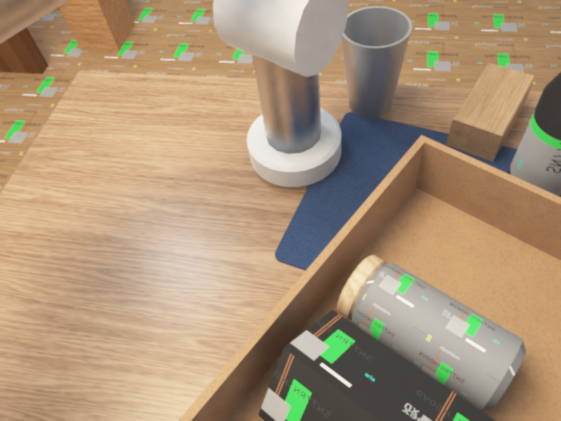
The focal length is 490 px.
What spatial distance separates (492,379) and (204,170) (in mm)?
386

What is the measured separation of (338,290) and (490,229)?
17.2cm

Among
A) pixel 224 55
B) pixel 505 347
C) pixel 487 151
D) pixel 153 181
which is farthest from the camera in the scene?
pixel 224 55

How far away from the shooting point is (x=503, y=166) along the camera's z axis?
21.80 inches

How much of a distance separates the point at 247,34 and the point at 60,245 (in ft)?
1.05

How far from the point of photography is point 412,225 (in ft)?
1.69

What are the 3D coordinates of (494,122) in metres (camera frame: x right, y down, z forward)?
(0.235, -0.097, 0.536)

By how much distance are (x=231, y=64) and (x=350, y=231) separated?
1.62 metres

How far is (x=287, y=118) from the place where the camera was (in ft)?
1.66

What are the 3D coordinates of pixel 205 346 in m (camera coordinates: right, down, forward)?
(-0.071, 0.130, 0.465)

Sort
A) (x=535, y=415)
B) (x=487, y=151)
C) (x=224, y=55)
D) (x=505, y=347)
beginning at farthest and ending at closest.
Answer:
(x=224, y=55) → (x=487, y=151) → (x=535, y=415) → (x=505, y=347)

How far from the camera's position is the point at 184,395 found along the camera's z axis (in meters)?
0.44

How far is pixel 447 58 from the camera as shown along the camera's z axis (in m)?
1.82

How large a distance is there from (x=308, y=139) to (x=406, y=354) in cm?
25.2

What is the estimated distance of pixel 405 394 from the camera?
342 mm

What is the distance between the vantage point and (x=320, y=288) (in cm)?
44.6

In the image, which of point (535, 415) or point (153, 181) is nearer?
point (535, 415)

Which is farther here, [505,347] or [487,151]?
[487,151]

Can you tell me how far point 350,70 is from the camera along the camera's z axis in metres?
0.57

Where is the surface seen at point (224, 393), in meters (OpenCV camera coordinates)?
(-0.044, 0.143, 0.379)

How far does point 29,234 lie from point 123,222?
111 mm

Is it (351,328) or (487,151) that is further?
(487,151)

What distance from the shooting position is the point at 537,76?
5.626ft
